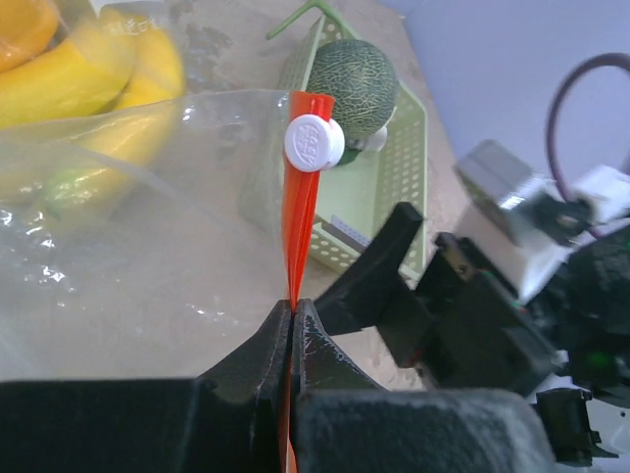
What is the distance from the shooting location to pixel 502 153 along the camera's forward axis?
0.187 m

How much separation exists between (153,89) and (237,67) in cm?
23.8

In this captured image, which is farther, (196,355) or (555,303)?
(196,355)

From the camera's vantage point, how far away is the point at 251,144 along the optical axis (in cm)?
41.0

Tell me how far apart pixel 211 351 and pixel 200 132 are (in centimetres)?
20.7

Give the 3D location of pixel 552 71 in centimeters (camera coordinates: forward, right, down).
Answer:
(71.7, 43.3, -30.1)

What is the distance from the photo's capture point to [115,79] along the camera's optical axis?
22.7 centimetres

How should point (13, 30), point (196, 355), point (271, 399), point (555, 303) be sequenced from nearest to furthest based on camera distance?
point (271, 399)
point (13, 30)
point (555, 303)
point (196, 355)

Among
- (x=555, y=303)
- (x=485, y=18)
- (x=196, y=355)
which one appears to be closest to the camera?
(x=555, y=303)

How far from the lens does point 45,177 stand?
24.4 centimetres

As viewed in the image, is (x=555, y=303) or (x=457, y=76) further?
(x=457, y=76)

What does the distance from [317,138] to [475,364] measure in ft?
0.459

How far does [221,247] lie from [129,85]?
16.9 centimetres

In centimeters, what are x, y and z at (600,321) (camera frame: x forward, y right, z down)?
(21.5, 15.7, 4.7)

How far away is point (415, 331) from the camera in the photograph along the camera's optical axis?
245 millimetres

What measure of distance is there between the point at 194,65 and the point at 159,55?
176mm

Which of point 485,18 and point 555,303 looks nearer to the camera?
point 555,303

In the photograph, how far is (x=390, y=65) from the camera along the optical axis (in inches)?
17.89

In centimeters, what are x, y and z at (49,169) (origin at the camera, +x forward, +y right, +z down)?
(23.9, -16.1, -4.1)

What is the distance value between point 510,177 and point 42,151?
25.2 cm

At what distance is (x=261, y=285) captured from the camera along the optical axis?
390 millimetres

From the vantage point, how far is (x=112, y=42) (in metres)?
0.225

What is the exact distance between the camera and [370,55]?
0.434 metres
